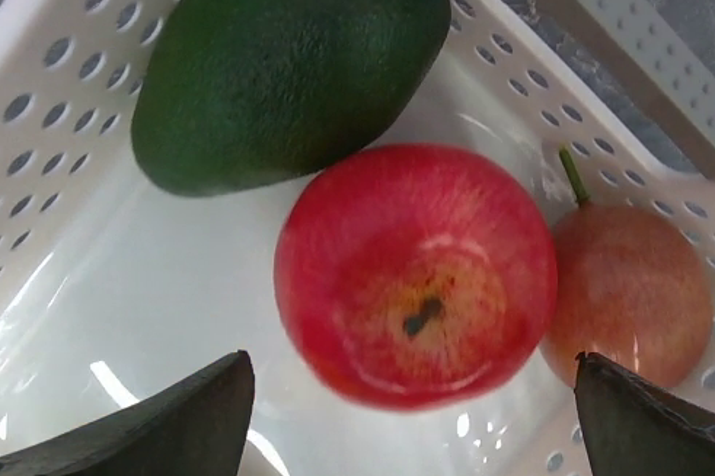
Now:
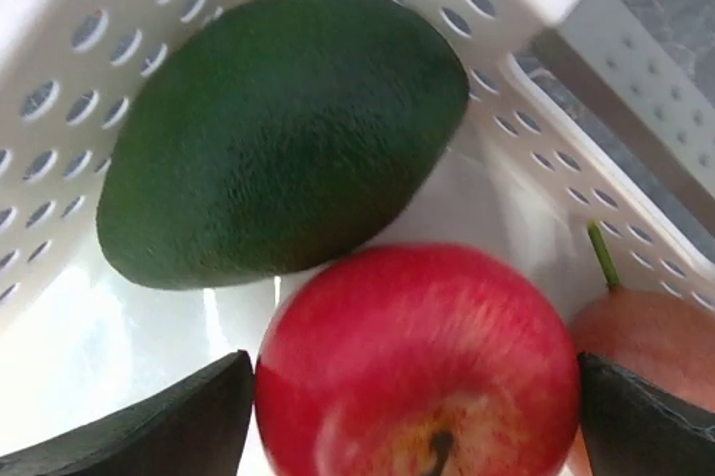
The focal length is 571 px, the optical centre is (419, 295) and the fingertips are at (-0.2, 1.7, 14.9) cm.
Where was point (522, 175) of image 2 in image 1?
[501, 108]
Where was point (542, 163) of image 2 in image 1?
[517, 90]
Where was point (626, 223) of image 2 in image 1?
[591, 137]
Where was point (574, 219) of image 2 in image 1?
[547, 146]
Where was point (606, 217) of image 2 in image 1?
[574, 136]
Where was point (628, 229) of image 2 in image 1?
[593, 144]
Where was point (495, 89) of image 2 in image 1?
[473, 15]
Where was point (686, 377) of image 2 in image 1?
[646, 263]
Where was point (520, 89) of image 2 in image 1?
[493, 9]
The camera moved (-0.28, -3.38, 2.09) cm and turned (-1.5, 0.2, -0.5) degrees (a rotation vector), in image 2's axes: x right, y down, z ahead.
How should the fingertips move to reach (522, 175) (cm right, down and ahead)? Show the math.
Match in image 1: (501, 108)
Lens distortion: small
With the camera's turn undone = (501, 108) rotated by (1.5, -0.2, 0.5) degrees = (501, 92)
Shift in y = 92 − 175 = -83 px
Pixels from centre = 92 − 295 = -203 px
Depth = (focal length × move down − pixels from centre × move ahead) ÷ shift = (571 × (-3.38) − (-203) × 2.09) ÷ (-83) = (-1929.98 − (-424.27)) ÷ (-83) = -1505.71 ÷ (-83) = 18.1 cm
Right of the camera = (x − centre x) × depth ÷ focal length = (522 − 419) × 18.1 ÷ 571 = 3.3 cm
Down from the camera = (y − centre y) × depth ÷ focal length = (175 − 295) × 18.1 ÷ 571 = -3.8 cm
From the fingertips = (right, down, depth) − fingertips = (3.3, -3.8, 18.1) − (-0.2, 1.7, 14.9) = (3.5, -5.5, 3.2) cm
Between the fingers? no
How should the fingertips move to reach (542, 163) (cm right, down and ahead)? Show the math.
Match in image 1: (517, 90)
Lens distortion: small
With the camera's turn undone = (517, 90) rotated by (1.5, -0.2, 0.5) degrees = (518, 74)
Shift in y = 74 − 163 = -89 px
Pixels from centre = 74 − 295 = -221 px
Depth = (focal length × move down − pixels from centre × move ahead) ÷ shift = (571 × (-3.38) − (-221) × 2.09) ÷ (-89) = (-1929.98 − (-461.89)) ÷ (-89) = -1468.09 ÷ (-89) = 16.5 cm
Right of the camera = (x − centre x) × depth ÷ focal length = (542 − 419) × 16.5 ÷ 571 = 3.6 cm
Down from the camera = (y − centre y) × depth ÷ focal length = (163 − 295) × 16.5 ÷ 571 = -3.8 cm
From the fingertips = (right, down, depth) − fingertips = (3.6, -3.8, 16.5) − (-0.2, 1.7, 14.9) = (3.8, -5.5, 1.6) cm
Between the fingers? no
